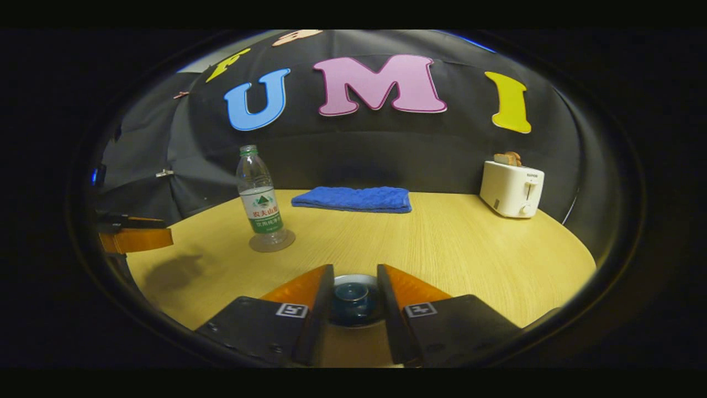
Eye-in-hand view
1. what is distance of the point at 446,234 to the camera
32.2cm
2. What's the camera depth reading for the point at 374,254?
28.4cm
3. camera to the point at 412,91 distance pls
39.4cm
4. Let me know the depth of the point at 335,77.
40.6cm
